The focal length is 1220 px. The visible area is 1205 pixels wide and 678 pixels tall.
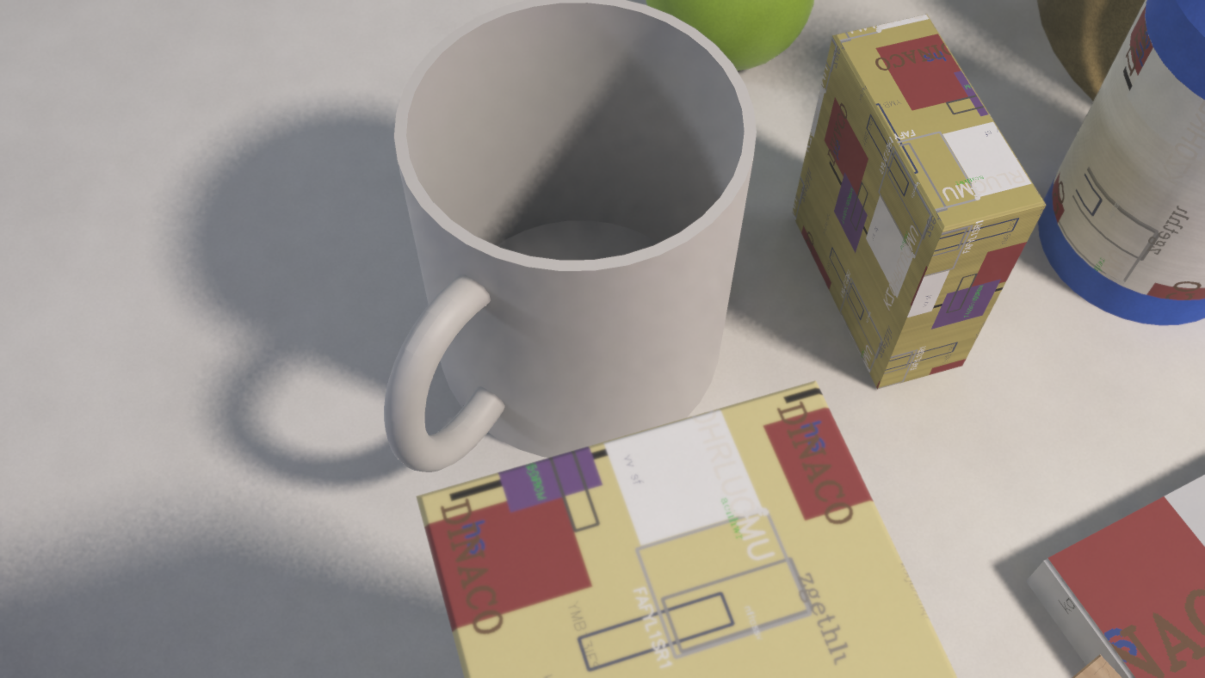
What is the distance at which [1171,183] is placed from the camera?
1.117 ft

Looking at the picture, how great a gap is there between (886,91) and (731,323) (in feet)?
0.307

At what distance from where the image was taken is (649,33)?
326 mm

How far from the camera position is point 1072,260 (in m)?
0.390

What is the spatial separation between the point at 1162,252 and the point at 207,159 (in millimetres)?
312

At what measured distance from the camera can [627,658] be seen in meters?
0.163

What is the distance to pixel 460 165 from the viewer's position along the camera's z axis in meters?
0.353

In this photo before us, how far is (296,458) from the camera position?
1.194 feet

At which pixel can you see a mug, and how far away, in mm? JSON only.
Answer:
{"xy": [566, 181], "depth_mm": 388}

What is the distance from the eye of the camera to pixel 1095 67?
0.431 meters

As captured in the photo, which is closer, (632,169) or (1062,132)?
(632,169)

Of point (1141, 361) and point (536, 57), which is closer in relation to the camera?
point (536, 57)

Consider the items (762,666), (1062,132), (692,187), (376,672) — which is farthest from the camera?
(1062,132)

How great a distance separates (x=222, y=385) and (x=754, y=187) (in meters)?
0.187

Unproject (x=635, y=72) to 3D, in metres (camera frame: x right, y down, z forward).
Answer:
(0.009, -0.075, 0.341)

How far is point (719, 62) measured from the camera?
312mm

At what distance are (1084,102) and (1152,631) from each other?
20.3 cm

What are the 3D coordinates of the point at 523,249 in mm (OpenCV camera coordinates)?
(-26, -30, 399)
